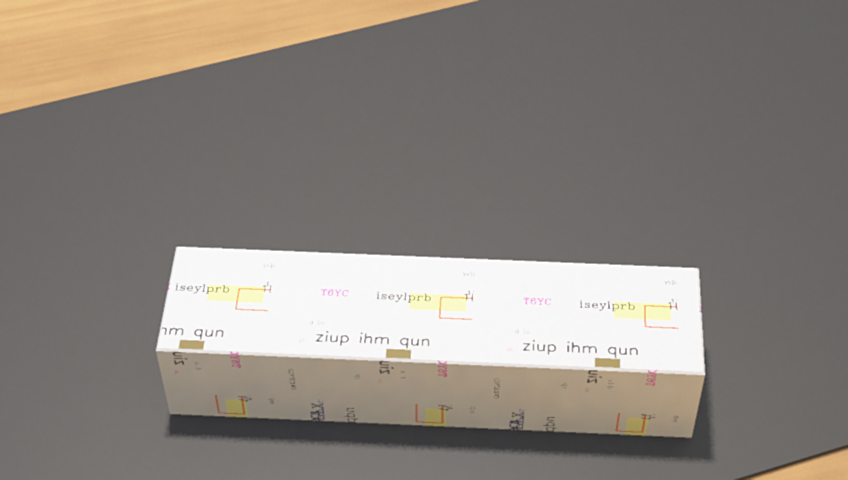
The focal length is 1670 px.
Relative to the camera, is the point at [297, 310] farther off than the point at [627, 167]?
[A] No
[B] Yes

A

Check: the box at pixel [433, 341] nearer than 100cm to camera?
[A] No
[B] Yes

B

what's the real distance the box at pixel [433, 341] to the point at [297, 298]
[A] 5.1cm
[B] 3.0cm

A

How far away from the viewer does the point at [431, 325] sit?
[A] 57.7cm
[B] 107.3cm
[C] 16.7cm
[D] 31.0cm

A

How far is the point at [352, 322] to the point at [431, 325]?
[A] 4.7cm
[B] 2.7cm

B

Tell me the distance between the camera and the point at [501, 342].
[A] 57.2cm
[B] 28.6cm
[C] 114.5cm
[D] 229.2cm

A

